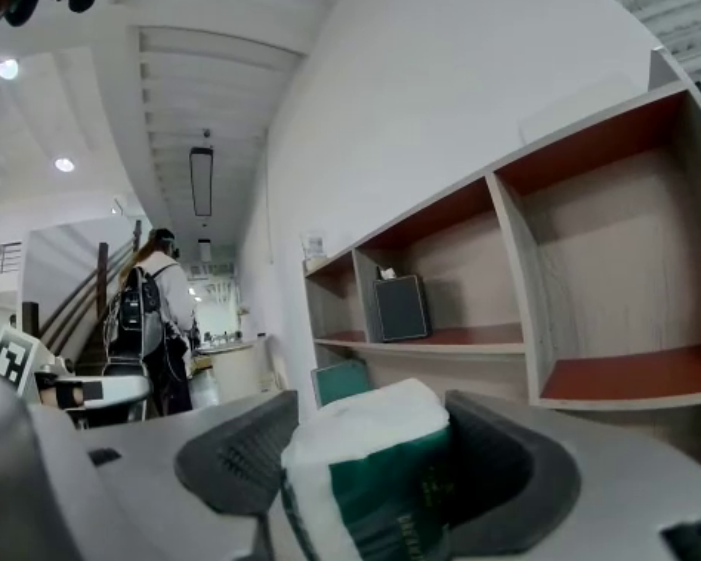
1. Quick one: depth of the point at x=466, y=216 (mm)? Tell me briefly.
The point at x=466, y=216 is at a depth of 367 millimeters.
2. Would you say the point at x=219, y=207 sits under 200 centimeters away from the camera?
nope
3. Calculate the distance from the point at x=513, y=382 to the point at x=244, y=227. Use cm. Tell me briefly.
As the crow flies, the point at x=513, y=382 to the point at x=244, y=227 is 333.7 centimeters.
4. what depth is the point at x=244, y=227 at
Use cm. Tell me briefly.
The camera sees the point at x=244, y=227 at a depth of 298.1 centimeters.
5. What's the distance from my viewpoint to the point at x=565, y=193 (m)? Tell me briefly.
Looking through the camera, the point at x=565, y=193 is about 0.231 meters away.
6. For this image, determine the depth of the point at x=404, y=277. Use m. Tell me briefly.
The estimated depth of the point at x=404, y=277 from the camera is 0.396 meters.
